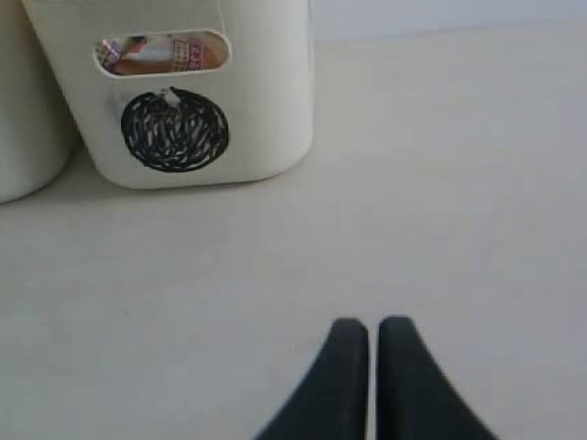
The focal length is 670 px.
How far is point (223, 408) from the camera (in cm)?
32.0
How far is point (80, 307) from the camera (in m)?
0.381
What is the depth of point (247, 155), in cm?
45.4
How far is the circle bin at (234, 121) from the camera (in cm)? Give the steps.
Real size ≈ 16.2 cm
Edges: (45, 51), (309, 34)
Size in the image = √((309 - 45)² + (51 - 34)²) = 265 px
Distance = focal length · real size / size in the image = 670 · 16.2 / 265 = 41.0 cm
